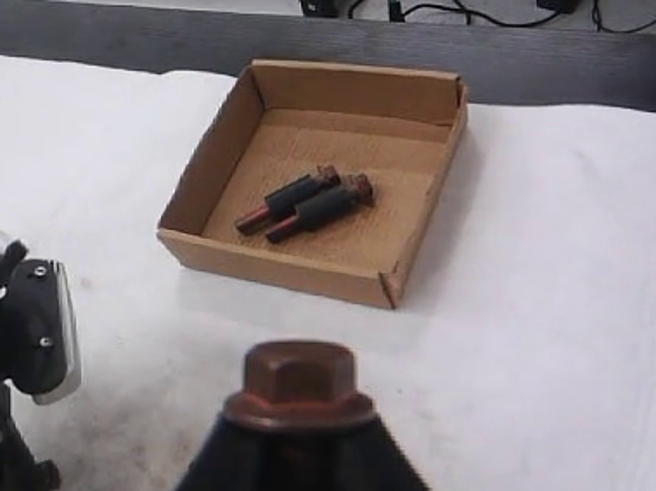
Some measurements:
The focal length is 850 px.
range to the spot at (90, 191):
61 centimetres
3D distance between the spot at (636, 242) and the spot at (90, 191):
37 centimetres
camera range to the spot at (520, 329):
47 centimetres
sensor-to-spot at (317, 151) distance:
58 centimetres
